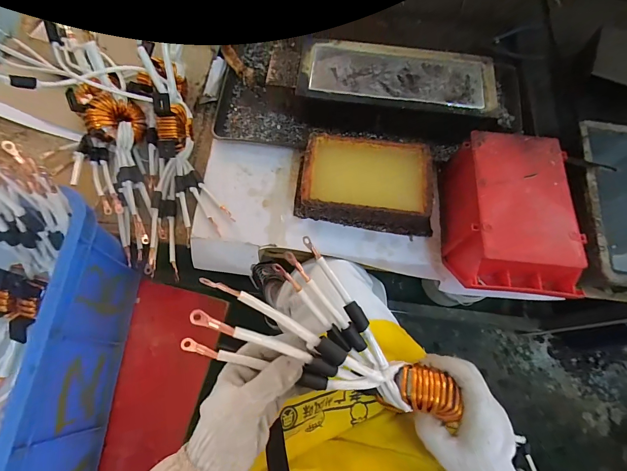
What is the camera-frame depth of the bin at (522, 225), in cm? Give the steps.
Opposite edges: (512, 133), (512, 291)
True size across the view: about 23.4 cm
Size in the image = 291 - 133 = 158 px
Focal length: about 330 px
Depth = focal length * true size / size in the image = 330 * 23.4 / 158 = 48.9 cm
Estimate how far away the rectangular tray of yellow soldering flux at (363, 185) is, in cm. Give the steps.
Opposite edges: (298, 176), (434, 191)
True size across the view: about 22.4 cm
Size in the image = sqrt((434 - 298)^2 + (191 - 176)^2) = 137 px
Depth = focal length * true size / size in the image = 330 * 22.4 / 137 = 54.0 cm
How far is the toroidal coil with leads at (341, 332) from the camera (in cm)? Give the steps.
Opposite edges: (190, 316), (462, 399)
True size across the view: about 29.2 cm
Size in the image = sqrt((462 - 190)^2 + (399 - 316)^2) = 284 px
Depth = focal length * true size / size in the image = 330 * 29.2 / 284 = 33.9 cm
